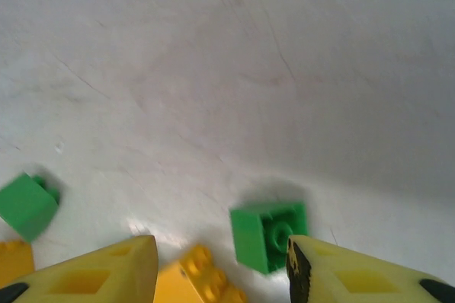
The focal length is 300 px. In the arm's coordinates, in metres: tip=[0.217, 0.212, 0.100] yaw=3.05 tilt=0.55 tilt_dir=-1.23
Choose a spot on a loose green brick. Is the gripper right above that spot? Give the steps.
Loose green brick: at (270, 237)
Spot straight below the gripper: (252, 209)
Error right in the image ≈ 0.008 m
Error up in the image ≈ -0.014 m
Image right, in the arm's axes = (cos(yaw), sin(yaw)) = (cos(3.05), sin(3.05)) = (-0.996, 0.091)
Image up, in the arm's axes = (-sin(yaw), cos(yaw)) = (-0.091, -0.996)
Move = error right * image right + error up * image up = 0.008 * (-0.996, 0.091) + (-0.014) * (-0.091, -0.996) = (-0.007, 0.015) m
Target = tip + move = (0.217, 0.212) + (-0.007, 0.015) = (0.210, 0.227) m
Distance to move = sqrt((-0.007)^2 + 0.015^2) = 0.017 m
Lined up (within 0.02 m)? 0.017 < 0.02, so yes
